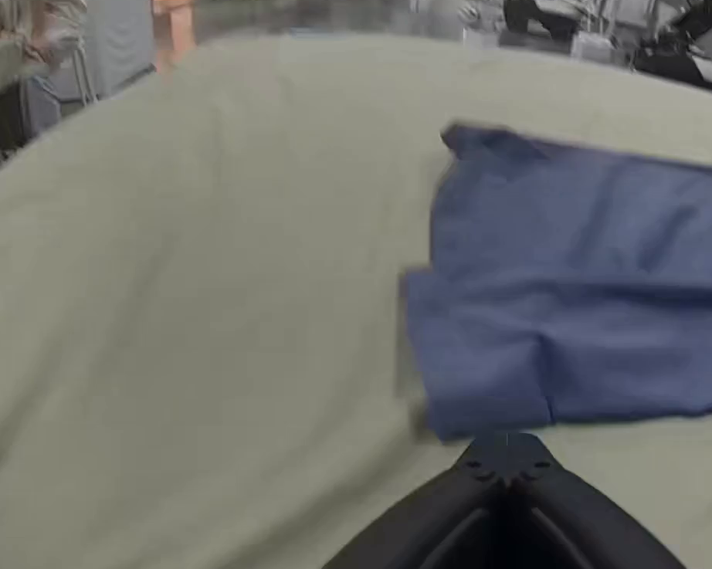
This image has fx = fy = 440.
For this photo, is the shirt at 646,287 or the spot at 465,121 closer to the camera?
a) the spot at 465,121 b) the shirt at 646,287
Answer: b)
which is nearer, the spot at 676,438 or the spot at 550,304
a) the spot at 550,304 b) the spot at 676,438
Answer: b)
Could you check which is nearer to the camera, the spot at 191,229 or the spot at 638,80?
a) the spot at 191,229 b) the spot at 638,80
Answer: a)
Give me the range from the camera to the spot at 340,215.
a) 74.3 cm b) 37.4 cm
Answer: b)
